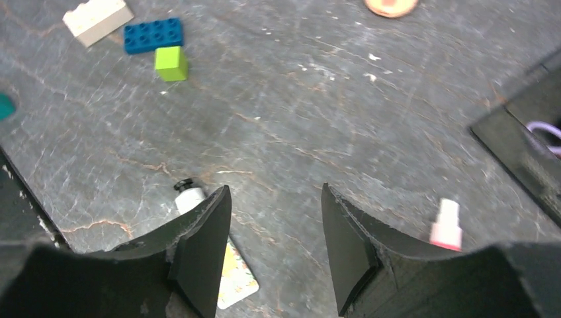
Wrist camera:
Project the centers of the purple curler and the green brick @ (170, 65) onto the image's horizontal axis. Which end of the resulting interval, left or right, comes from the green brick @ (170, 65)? left
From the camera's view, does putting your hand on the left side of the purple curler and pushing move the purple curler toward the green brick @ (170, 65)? no
